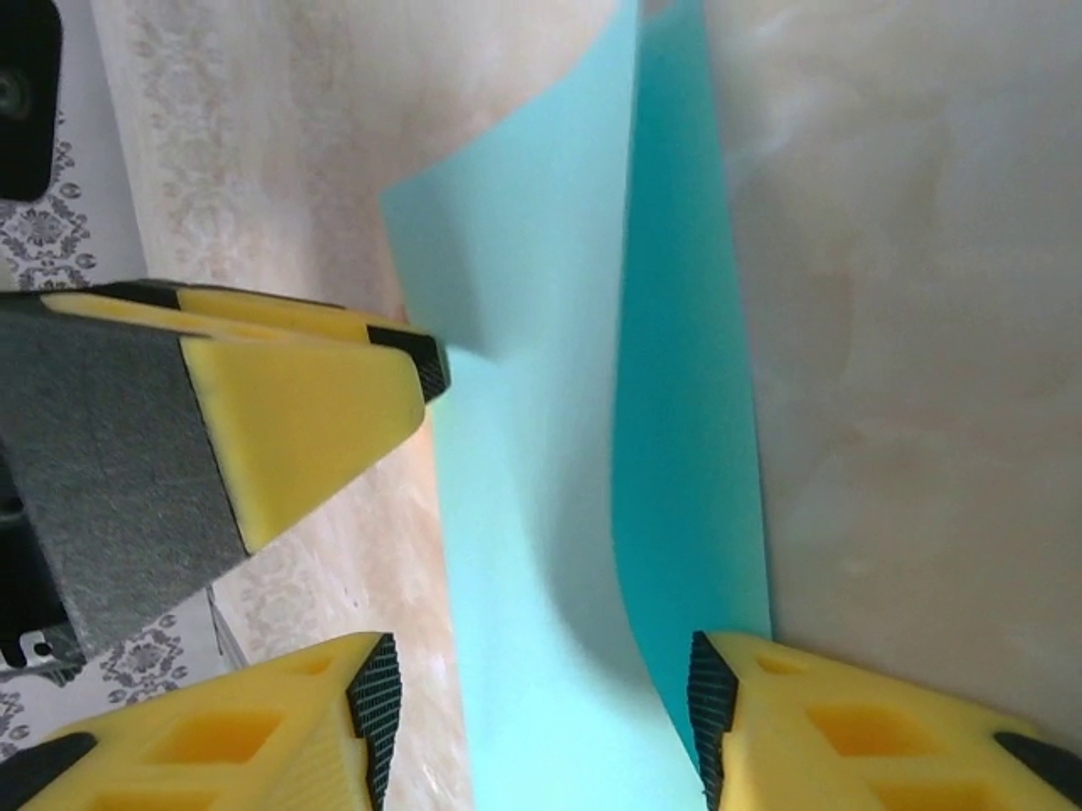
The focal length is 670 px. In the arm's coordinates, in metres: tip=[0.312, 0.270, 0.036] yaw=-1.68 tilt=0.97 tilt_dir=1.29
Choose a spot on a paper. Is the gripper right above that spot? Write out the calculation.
Paper: at (509, 228)
Spot straight below the gripper: (672, 604)
Gap right in the picture: about -0.043 m
Gap up in the picture: about 0.057 m
Picture right, in the arm's axes = (cos(yaw), sin(yaw)) = (cos(-1.68), sin(-1.68)) = (-0.109, -0.994)
Picture up, in the arm's axes = (-sin(yaw), cos(yaw)) = (0.994, -0.109)
Move = gap right * picture right + gap up * picture up = -0.043 * (-0.109, -0.994) + 0.057 * (0.994, -0.109) = (0.061, 0.037) m
Goal = tip + move = (0.312, 0.270) + (0.061, 0.037) = (0.373, 0.307) m
Distance to move = sqrt(0.061^2 + 0.037^2) = 0.071 m
Lined up (within 0.02 m)? 0.071 >= 0.02, so no
